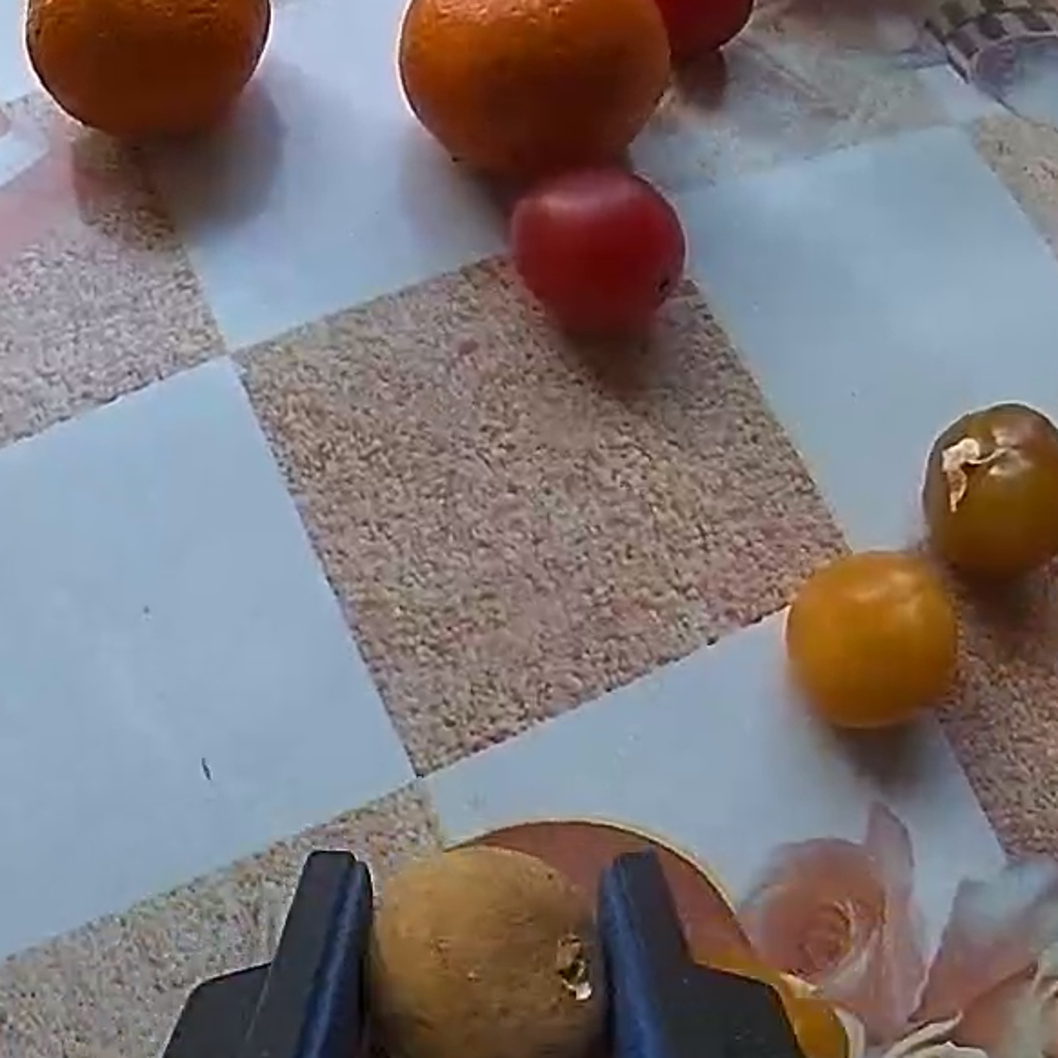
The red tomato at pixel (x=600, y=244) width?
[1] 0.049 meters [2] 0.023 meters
2
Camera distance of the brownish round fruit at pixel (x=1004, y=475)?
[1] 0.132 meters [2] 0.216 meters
1
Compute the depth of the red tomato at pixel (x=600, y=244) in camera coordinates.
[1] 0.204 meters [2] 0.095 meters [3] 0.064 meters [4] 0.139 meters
4
